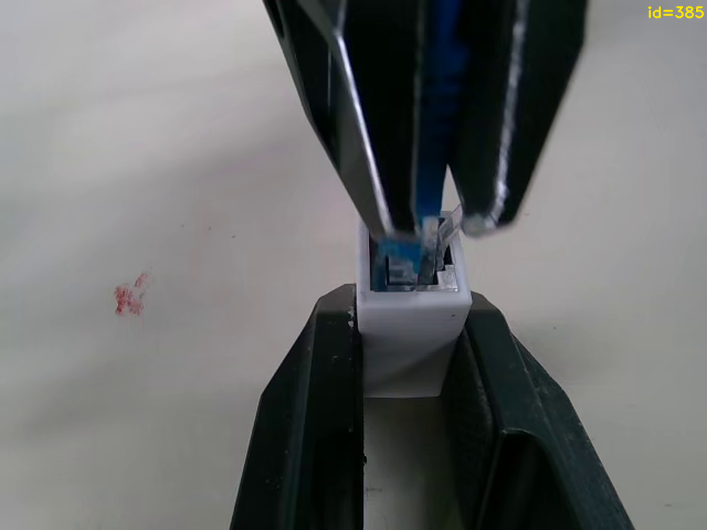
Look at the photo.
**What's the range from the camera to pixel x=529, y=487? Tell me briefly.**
The depth is 6.0 cm.

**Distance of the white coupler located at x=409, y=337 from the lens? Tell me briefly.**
7.4 cm, roughly.

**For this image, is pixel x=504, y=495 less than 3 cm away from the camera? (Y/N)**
N

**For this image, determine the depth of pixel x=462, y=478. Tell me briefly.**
Close to 7.3 cm.

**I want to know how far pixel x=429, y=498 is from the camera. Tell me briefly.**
Depth: 8.3 cm.

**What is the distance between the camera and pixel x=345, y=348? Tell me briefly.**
Roughly 6.8 cm.

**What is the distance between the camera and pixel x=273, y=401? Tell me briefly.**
About 6.5 cm from the camera.

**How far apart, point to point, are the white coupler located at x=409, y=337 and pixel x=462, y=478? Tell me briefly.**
Around 2.6 cm.

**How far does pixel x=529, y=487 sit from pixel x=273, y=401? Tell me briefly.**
That's roughly 3.8 cm.

